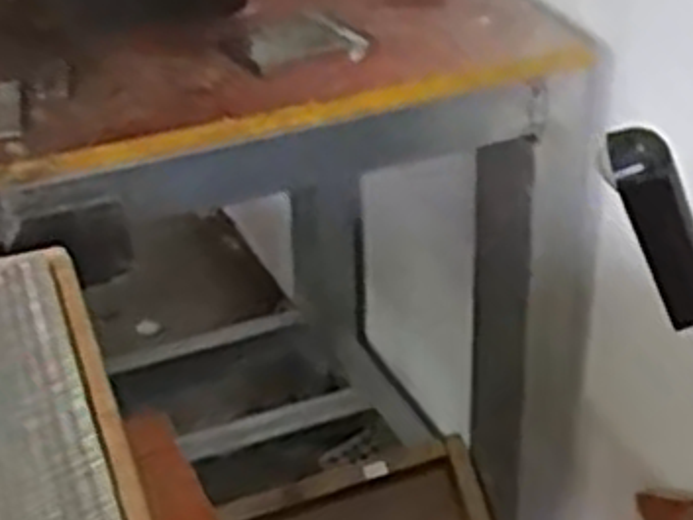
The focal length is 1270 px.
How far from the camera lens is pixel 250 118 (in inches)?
34.43

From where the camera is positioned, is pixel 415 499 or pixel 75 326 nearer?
pixel 75 326

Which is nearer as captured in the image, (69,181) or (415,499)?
(69,181)

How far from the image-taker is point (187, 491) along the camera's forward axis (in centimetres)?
88.3

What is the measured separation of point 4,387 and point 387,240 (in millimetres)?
799

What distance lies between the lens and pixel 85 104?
0.908 meters

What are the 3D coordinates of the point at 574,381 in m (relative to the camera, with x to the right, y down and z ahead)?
(0.204, 0.109, 1.121)

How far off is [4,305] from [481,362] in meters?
0.567

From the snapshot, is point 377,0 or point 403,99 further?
point 377,0

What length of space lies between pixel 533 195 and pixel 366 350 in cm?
62.9

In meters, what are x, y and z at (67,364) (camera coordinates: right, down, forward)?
(-0.146, 0.055, 0.673)

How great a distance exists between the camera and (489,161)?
1010 mm

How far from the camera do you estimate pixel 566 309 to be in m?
1.076

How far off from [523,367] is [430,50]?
314 mm

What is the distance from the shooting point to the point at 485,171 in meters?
1.032

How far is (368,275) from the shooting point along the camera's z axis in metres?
1.481

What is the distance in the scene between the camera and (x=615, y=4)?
3.226ft

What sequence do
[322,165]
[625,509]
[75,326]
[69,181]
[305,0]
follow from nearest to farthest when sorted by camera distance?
[75,326] → [69,181] → [322,165] → [305,0] → [625,509]

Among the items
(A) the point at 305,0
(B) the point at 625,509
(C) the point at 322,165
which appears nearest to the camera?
(C) the point at 322,165

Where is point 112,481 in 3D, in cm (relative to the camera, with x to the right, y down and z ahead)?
(-10.8, 10.3, 58.7)

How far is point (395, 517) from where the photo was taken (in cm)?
124.4

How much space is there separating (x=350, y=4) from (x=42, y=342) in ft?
1.434

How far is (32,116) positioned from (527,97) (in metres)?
0.361
